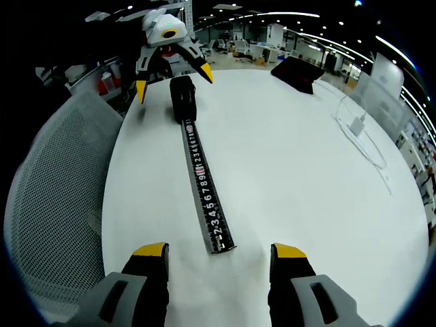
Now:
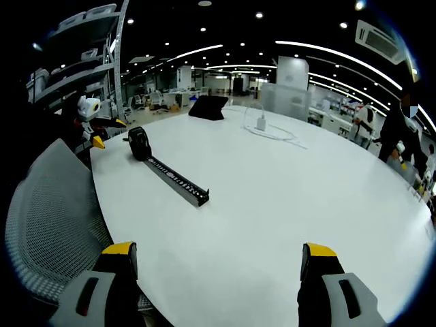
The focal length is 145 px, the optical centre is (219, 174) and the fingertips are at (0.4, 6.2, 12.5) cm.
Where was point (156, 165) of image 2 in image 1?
[189, 137]
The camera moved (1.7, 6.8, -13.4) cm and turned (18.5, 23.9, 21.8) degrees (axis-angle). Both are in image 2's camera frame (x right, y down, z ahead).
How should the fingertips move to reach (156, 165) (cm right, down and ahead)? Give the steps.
Match in image 1: (189, 137)
Lens distortion: small
Corrected for the turn = (189, 137) rotated by (-18.5, -23.9, -21.8) degrees = (112, 211)
Shift in y = 211 - 165 = 46 px
Pixels from centre = 211 - 174 = 37 px
Depth = (focal length * move down - pixels from centre * move ahead) / shift = (145 * 6.8 - 37 * (-13.4)) / 46 = (986 - (-495.8)) / 46 = 1481.8 / 46 = 32.2 cm
Right of the camera ~ -15.0 cm
Down from the camera ~ -2.0 cm
Offset = (right, down, depth) - fingertips = (-15.0, -2.0, 32.2) - (0.4, 6.2, 12.5) = (-15.4, -8.2, 19.7) cm
Between the fingers? no
